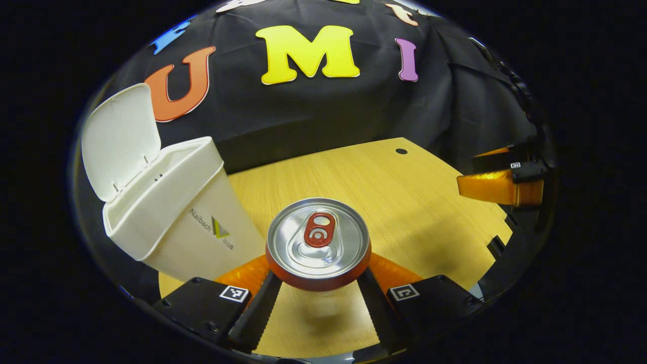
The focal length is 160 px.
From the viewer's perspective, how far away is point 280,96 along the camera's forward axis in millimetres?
433

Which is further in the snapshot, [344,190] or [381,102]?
[381,102]

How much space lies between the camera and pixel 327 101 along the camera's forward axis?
49.3cm

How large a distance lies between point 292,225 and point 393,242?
0.30 m

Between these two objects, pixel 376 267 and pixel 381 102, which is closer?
pixel 376 267

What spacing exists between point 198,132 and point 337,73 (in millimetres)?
528

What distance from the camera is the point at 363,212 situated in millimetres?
392

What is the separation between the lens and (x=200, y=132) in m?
0.40

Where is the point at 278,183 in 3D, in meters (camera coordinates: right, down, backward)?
(-0.147, -0.013, -0.522)

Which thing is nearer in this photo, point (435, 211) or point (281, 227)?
point (281, 227)

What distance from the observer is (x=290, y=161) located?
24.82 inches

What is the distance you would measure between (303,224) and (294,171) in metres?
0.49

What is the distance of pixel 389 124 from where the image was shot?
0.64 m

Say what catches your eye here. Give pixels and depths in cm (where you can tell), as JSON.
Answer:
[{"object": "wooden desktop", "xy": [404, 192], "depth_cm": 43.1}, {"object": "white bin", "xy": [172, 222]}, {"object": "red pop can", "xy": [318, 242], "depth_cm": 8.6}]

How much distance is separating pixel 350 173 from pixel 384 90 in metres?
0.43

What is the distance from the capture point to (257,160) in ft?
1.83

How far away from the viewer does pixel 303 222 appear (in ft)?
0.31

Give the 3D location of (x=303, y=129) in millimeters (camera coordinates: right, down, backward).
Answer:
(-67, -231, -537)
